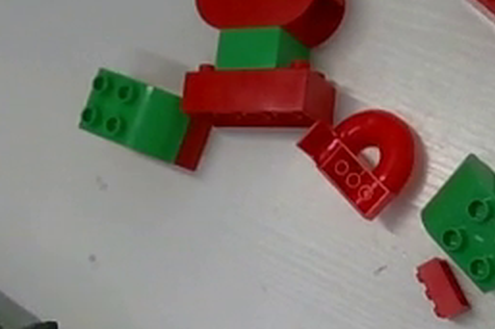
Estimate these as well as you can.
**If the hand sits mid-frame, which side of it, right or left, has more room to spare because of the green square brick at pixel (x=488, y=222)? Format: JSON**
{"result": "left"}

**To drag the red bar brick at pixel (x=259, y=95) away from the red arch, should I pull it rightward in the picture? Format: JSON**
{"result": "no"}

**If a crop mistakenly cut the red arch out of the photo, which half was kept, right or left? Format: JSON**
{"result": "left"}

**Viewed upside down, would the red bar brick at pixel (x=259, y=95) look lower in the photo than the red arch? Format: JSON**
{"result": "yes"}

